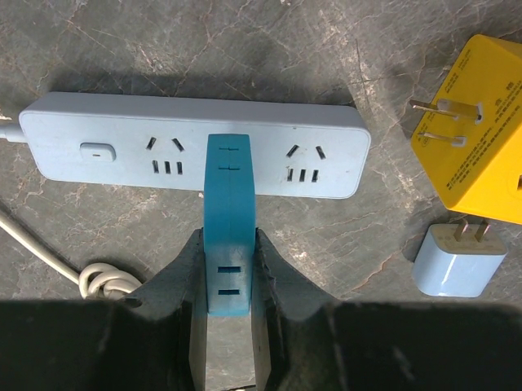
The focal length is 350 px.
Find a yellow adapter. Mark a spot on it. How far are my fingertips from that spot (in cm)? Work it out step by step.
Where the fingertips would meet: at (231, 236), depth ≈ 15.0 cm
Yellow adapter: at (497, 138), depth ≈ 13.0 cm
Ahead = object depth − fingertip depth = 13.0 − 15.0 = -2.0 cm
Right of the fingertips ≈ 9.9 cm
Down from the fingertips ≈ -3.9 cm
Total distance = √(ahead² + right² + down²) = √((-2.0)² + 9.9² + (-3.9)²) = 10.8 cm
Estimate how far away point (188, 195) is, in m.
0.232
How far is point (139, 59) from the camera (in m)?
0.177
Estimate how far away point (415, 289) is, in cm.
27.5
